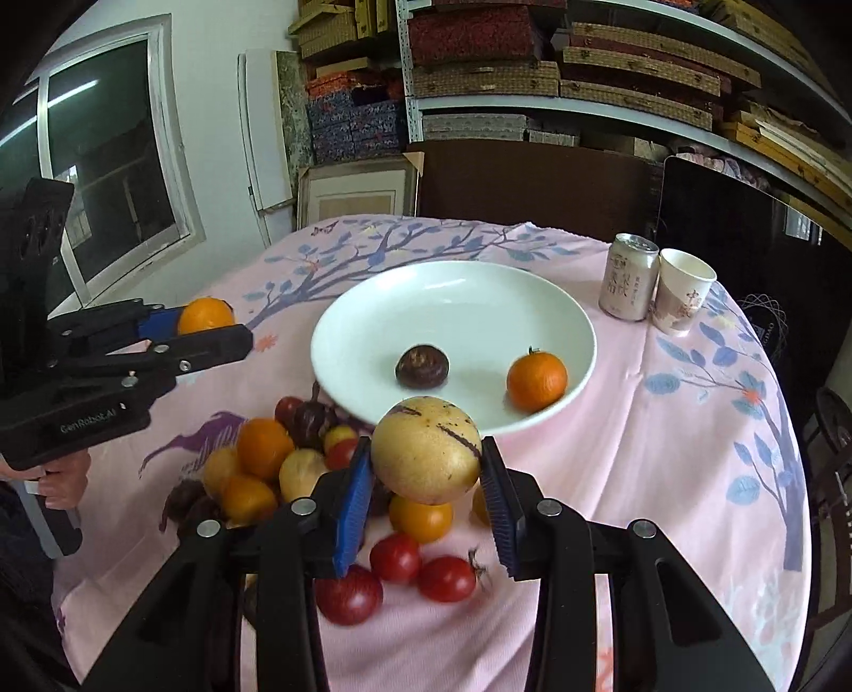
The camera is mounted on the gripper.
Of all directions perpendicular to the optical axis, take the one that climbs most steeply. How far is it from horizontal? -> 51 degrees
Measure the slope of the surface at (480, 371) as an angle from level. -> 1 degree
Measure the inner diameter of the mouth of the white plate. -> 0.25 m
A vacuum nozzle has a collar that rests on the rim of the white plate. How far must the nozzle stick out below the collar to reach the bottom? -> 0.03 m
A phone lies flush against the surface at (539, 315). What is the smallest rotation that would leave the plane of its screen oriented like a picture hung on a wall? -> 62 degrees
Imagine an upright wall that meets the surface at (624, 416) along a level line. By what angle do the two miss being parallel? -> 90 degrees
